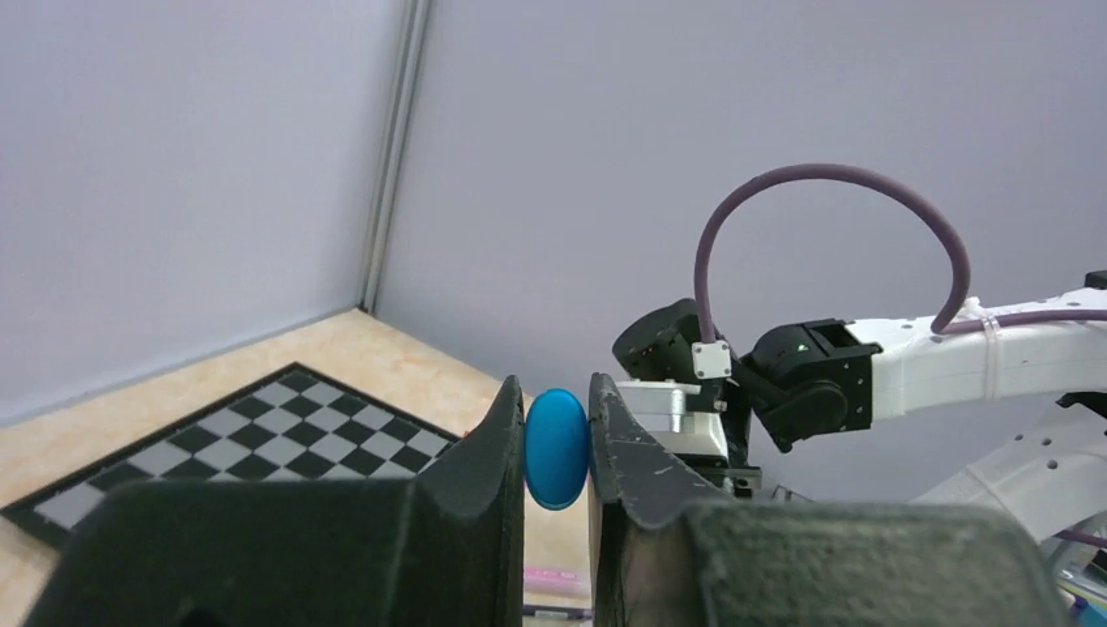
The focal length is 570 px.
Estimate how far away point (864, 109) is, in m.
0.655
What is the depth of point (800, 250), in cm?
71.8
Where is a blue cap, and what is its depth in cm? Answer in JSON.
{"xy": [556, 457], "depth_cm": 12.0}
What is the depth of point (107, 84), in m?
0.513
